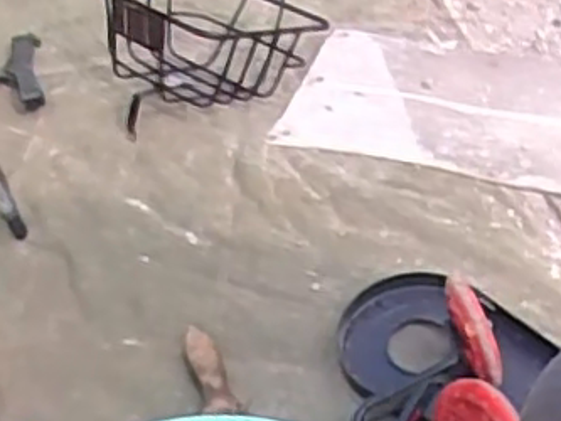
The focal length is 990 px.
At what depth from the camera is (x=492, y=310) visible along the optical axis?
976mm

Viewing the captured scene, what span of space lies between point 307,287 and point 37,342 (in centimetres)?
29.0

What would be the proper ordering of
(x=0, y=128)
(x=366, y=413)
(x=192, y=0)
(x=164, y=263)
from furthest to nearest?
(x=192, y=0)
(x=0, y=128)
(x=164, y=263)
(x=366, y=413)

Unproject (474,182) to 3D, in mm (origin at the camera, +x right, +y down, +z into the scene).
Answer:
(238, -34, 1198)

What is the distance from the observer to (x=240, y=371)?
1.031m

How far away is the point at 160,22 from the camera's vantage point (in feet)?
4.181

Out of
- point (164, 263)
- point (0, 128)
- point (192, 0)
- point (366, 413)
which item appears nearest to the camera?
point (366, 413)

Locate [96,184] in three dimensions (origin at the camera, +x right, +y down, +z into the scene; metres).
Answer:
(-0.227, -0.033, 1.243)

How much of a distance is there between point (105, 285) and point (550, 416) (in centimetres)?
79.9

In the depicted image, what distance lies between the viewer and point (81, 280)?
1121 mm

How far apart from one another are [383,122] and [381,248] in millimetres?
236

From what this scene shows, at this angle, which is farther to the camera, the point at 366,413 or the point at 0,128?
the point at 0,128

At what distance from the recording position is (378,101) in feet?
4.378

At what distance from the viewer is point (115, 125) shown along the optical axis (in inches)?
52.74

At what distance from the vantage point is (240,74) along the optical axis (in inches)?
56.15

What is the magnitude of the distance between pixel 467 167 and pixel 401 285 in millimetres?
257

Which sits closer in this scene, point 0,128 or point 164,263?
point 164,263

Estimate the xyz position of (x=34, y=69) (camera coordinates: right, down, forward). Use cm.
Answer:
(-34.0, -19.6, 139.2)

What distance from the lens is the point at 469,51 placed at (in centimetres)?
142.7

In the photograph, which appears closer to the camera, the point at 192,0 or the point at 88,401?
the point at 88,401

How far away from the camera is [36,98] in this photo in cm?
134.7

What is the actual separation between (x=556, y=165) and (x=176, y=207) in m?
0.476

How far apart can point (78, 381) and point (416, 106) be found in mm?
585
